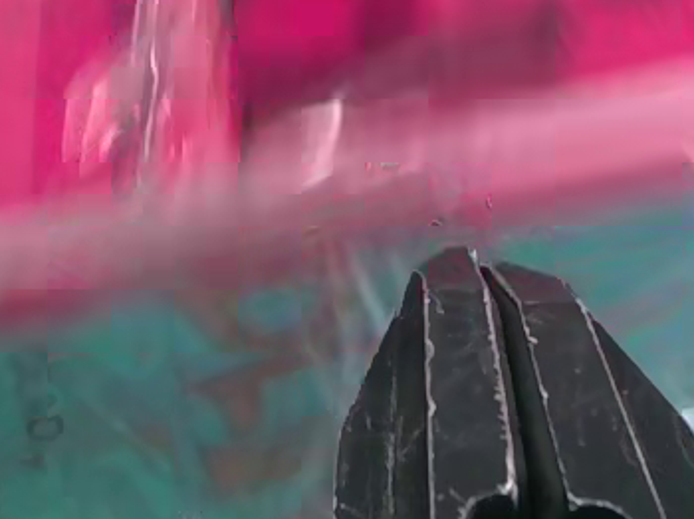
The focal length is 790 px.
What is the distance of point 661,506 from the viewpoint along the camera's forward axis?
59 mm

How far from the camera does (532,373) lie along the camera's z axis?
0.069 meters

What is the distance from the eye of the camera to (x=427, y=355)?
2.78 inches

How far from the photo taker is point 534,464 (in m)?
0.063

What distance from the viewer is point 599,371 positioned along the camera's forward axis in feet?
0.227

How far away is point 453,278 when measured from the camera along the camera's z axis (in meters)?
0.081

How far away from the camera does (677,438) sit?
65 mm
